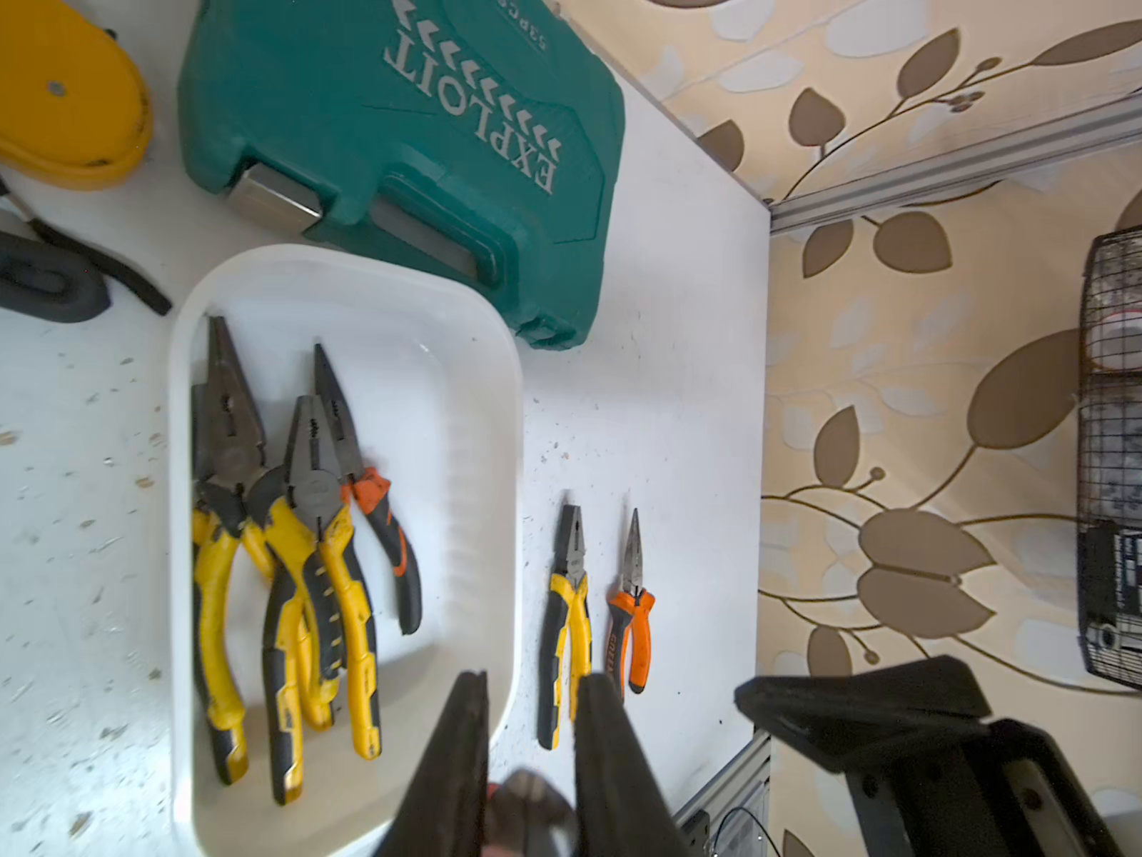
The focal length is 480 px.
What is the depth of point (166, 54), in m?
0.212
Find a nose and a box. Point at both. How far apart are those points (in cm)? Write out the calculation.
Nose: at (529, 805), depth ≈ 6.5 cm
Box: at (445, 445), depth ≈ 31.4 cm
Offset across the image ≈ 6.9 cm
Depth offset = 31.4 - 6.5 = 24.9 cm
Total distance = √(offset across the image² + depth offset²) = √(6.9² + 24.9²) = 25.8 cm
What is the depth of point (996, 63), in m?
0.456
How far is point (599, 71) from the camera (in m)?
0.334
